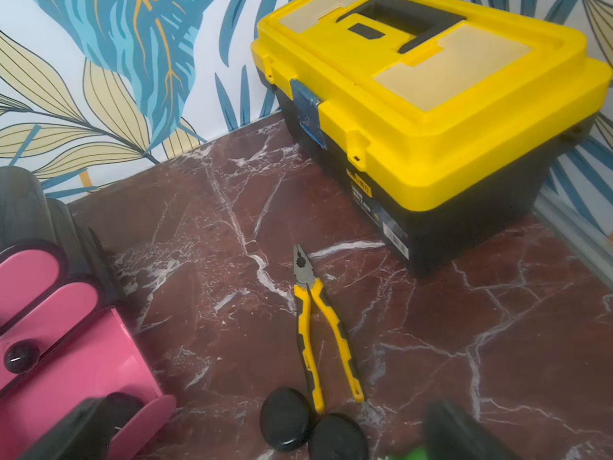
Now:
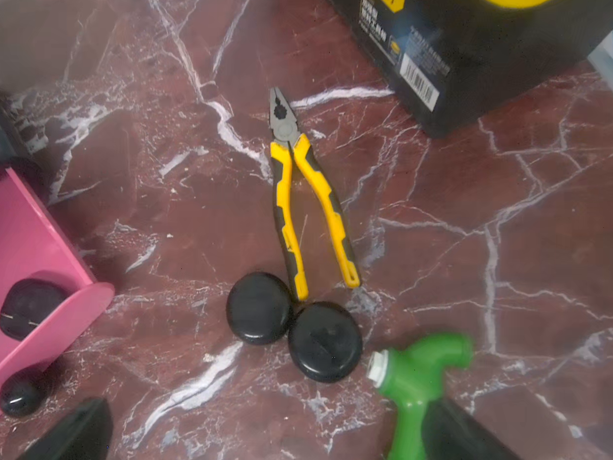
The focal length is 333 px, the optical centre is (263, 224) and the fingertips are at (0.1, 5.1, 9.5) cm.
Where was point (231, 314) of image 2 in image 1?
[264, 424]
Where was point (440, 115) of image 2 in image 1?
[416, 263]
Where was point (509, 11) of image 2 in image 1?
[417, 212]
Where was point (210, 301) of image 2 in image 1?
[248, 414]
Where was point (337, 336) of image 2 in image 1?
[346, 443]
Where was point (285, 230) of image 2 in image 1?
[305, 352]
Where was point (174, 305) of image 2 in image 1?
[220, 416]
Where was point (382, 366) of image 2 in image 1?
out of view
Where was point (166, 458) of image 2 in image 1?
out of view
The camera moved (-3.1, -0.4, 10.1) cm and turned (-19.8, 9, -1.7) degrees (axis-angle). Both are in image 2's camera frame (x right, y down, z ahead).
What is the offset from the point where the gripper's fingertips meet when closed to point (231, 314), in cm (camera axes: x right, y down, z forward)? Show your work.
In image 1: (264, 424)
Lens distortion: small, but non-square pixels can throw off triangulation
Estimated depth ≈ 23.9 cm
Right of the camera ≈ -2.3 cm
Down from the camera ≈ 6.1 cm
From the fingertips = (right, down, depth) - fingertips = (-2.3, 6.1, 23.9) - (0.1, 5.1, 9.5) = (-2.4, 1.0, 14.4) cm
Is that point where the fingertips would close? no
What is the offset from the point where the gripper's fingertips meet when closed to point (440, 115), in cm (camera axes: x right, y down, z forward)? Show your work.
In image 1: (416, 263)
Lens distortion: small
Corrected for the turn = (416, 263) rotated by (19.8, -9, 1.7) degrees = (359, 151)
Disparity in x = 359 - 440 = -81 px
Pixels from centre = 359 - 263 = 96 px
Depth = (focal length · move right - pixels from centre · move ahead) / disparity = (333 · (-3.1) - 96 · 10.1) / (-81) = (-1032.3 - 969.6) / (-81) = -2001.9 / (-81) = 24.7 cm
Right of the camera ≈ 13.2 cm
Down from the camera ≈ -7.5 cm
From the fingertips = (right, down, depth) - fingertips = (13.2, -7.5, 24.7) - (0.1, 5.1, 9.5) = (13.1, -12.6, 15.2) cm
Is that point where the fingertips would close? no
